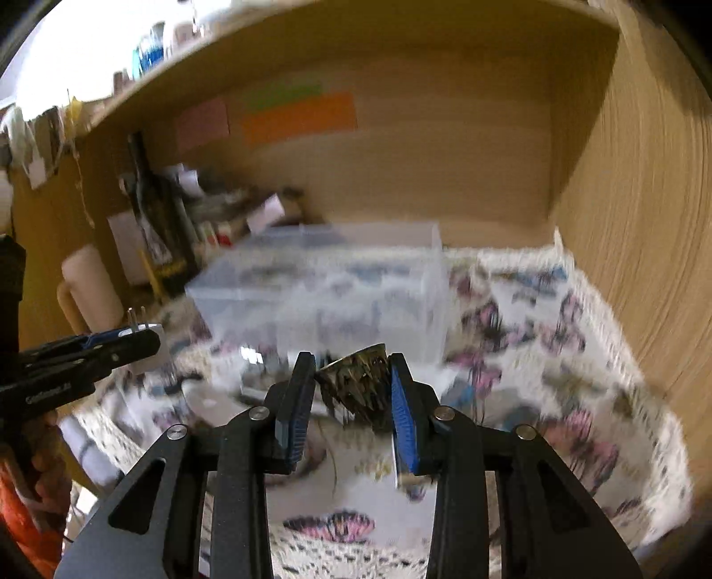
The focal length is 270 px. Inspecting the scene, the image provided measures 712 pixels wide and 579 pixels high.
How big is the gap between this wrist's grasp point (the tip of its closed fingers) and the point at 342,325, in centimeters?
10.4

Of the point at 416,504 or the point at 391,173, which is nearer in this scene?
the point at 416,504

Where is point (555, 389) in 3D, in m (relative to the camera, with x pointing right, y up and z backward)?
(0.165, -0.075, -0.164)

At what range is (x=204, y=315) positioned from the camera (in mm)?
273

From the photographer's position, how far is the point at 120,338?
133 mm

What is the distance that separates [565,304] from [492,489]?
0.259 metres

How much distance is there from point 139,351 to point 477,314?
0.316 metres

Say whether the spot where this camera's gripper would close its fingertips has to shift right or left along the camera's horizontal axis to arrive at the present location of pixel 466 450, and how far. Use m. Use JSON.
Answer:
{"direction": "right", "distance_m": 0.028}

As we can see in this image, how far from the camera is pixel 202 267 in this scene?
1.450ft

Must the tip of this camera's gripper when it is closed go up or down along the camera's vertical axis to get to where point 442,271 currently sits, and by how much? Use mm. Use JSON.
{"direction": "up", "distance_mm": 58}

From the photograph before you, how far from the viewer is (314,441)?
187mm

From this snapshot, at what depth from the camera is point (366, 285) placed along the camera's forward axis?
36.2 centimetres

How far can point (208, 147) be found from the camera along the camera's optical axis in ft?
1.427

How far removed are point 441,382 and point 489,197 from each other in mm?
321

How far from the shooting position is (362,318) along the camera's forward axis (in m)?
0.222

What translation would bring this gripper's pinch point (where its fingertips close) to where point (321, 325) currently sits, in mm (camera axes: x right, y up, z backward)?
(-26, 11, -109)

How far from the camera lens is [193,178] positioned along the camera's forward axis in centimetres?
35.1

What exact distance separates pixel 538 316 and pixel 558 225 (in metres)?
0.178

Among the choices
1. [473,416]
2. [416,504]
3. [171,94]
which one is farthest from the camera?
[171,94]

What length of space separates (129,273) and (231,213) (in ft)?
0.885

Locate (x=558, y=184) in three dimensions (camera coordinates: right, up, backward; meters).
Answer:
(0.317, 0.168, -0.302)

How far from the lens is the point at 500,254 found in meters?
0.359

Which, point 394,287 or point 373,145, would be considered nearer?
point 394,287

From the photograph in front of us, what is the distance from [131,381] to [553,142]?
66.9cm

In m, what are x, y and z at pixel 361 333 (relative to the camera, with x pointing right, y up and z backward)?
(0.010, -0.032, -0.233)

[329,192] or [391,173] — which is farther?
[329,192]

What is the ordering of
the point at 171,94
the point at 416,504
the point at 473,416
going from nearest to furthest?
the point at 416,504, the point at 473,416, the point at 171,94
